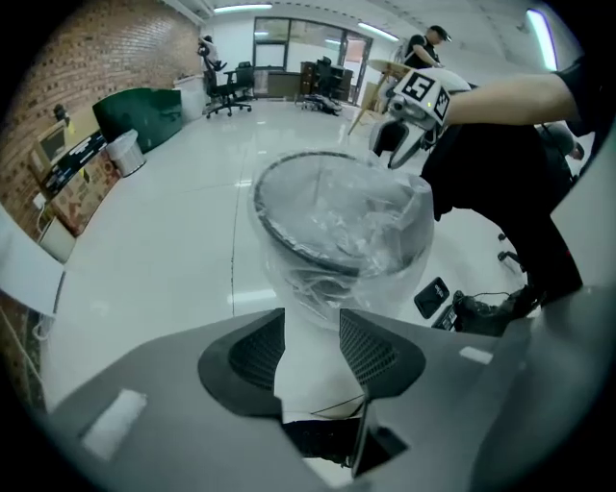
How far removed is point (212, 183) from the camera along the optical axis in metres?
0.580

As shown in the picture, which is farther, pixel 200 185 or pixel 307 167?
pixel 200 185

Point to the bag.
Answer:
(338,280)

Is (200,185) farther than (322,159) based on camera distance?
Yes

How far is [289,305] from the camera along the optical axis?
0.342 metres

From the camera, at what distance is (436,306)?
1.249 ft

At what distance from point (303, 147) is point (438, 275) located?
1.043 m

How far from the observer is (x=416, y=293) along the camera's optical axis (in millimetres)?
405

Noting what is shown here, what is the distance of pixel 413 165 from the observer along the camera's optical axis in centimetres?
105.5

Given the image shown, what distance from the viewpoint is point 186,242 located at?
39.7 centimetres

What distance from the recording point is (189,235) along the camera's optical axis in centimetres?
41.3

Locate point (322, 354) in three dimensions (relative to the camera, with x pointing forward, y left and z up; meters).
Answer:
(0.288, -0.030, -0.263)

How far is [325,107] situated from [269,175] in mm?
2824

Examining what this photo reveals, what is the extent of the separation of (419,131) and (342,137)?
48.07 inches

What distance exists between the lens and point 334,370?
0.268m

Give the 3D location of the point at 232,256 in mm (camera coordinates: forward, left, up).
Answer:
(395, 227, -42)

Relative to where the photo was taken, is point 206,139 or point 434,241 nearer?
point 434,241

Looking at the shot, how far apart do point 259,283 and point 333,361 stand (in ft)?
0.872
